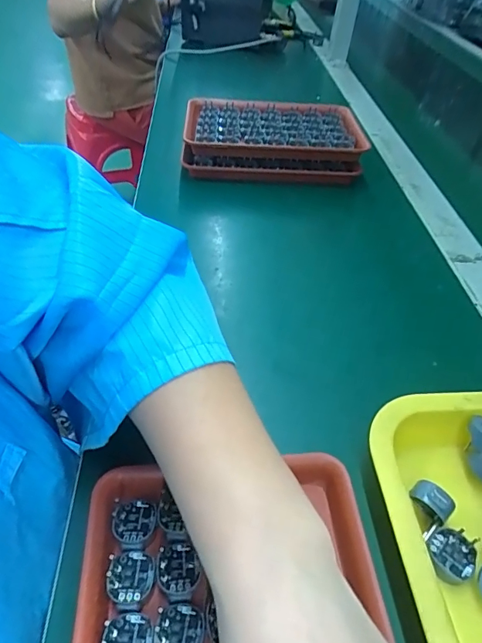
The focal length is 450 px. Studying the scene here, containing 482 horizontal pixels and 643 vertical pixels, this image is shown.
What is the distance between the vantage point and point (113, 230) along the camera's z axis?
8.65 inches

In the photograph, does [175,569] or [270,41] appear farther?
[270,41]

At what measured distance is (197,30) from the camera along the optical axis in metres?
1.150

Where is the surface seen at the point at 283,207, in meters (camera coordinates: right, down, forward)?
(0.060, -0.159, 0.626)

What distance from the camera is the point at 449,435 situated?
1.035 feet

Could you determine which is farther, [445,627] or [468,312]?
[468,312]

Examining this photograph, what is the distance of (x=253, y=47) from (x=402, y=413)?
1.059 metres

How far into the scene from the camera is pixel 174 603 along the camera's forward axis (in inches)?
9.40

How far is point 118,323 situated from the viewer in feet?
0.695

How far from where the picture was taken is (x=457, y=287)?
18.47 inches

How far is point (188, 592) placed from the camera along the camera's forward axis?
9.46 inches

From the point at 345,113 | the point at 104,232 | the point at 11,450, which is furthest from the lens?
the point at 345,113

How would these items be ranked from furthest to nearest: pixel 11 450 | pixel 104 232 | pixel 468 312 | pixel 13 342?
pixel 468 312 > pixel 11 450 > pixel 104 232 > pixel 13 342

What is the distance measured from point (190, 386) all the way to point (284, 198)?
1.518 feet

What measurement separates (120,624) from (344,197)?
538 mm

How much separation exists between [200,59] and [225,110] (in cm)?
52.3

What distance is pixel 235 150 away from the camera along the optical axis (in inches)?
22.65

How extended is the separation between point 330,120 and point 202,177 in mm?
214

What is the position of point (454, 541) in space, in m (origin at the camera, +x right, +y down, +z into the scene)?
(0.127, 0.130, 0.266)

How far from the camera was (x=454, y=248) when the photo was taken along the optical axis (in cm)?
51.2

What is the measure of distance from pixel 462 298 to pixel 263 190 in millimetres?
293

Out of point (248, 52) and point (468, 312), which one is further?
point (248, 52)

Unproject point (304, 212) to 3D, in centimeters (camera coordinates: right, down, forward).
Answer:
(8.8, -15.1, 62.2)
